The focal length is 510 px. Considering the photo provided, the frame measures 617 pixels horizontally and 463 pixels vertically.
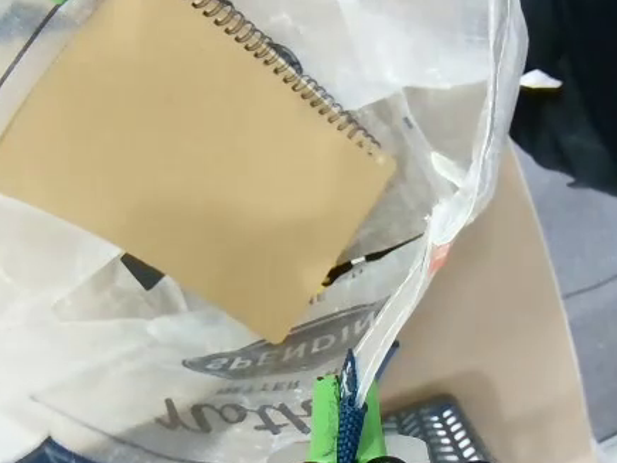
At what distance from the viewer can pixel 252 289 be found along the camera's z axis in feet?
1.02

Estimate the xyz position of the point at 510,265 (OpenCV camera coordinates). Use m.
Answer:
(0.162, 0.025, 0.391)

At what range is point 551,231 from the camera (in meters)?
1.32

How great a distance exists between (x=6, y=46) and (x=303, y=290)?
0.23 metres

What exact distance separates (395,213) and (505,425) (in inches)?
8.97

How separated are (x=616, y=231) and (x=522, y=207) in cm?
117.6

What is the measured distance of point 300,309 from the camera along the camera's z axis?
325mm

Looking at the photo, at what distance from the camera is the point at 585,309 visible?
1.35 metres

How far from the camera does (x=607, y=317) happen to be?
4.454 feet

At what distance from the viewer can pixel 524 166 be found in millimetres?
1288

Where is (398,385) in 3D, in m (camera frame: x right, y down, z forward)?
(0.075, 0.127, 0.410)

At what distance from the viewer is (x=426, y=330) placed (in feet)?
1.32

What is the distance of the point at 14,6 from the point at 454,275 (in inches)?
13.77

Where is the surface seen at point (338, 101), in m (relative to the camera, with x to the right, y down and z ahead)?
(0.018, -0.078, 0.300)

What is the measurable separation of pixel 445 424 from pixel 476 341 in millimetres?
73

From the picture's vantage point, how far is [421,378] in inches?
16.09

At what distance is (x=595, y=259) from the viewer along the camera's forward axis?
1327 millimetres
